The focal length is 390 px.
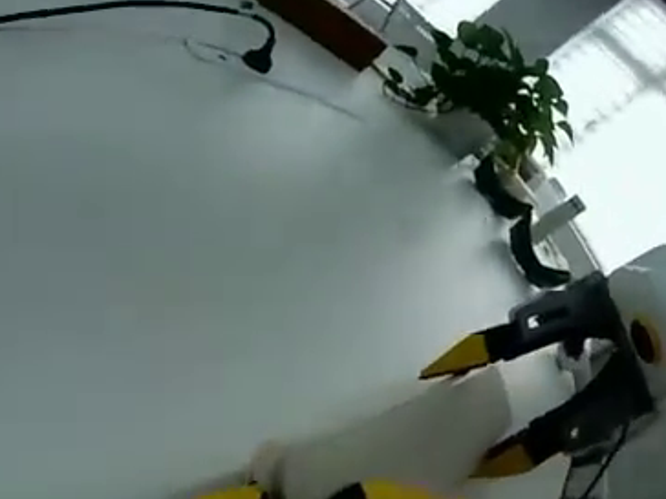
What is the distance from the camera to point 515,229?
745mm

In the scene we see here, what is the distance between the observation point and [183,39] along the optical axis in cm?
36.0

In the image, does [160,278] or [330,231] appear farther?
[330,231]

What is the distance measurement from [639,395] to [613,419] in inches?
0.84

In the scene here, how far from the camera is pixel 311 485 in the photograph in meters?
0.103

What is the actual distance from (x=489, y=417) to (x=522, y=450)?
1.65 inches

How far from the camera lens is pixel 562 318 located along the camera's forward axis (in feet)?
0.664

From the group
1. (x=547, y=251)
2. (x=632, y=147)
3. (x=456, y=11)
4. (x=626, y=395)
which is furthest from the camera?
(x=456, y=11)

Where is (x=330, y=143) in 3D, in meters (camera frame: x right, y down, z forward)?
(-0.003, -0.119, 0.421)

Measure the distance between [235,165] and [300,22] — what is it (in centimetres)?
63.1

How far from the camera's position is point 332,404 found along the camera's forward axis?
0.646ft

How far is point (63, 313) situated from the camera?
0.426 ft

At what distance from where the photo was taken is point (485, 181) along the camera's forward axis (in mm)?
910

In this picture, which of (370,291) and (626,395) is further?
(370,291)

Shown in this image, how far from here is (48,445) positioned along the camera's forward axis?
0.096 meters

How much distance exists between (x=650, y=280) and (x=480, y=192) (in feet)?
2.660

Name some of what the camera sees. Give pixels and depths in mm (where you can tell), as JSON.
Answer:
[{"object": "potted plant", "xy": [496, 86], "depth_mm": 807}, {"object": "table", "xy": [30, 269], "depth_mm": 129}, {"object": "case", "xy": [397, 434], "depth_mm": 143}, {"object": "black cable", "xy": [30, 13]}]

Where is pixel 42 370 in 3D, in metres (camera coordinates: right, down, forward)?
(-0.110, 0.041, 0.111)
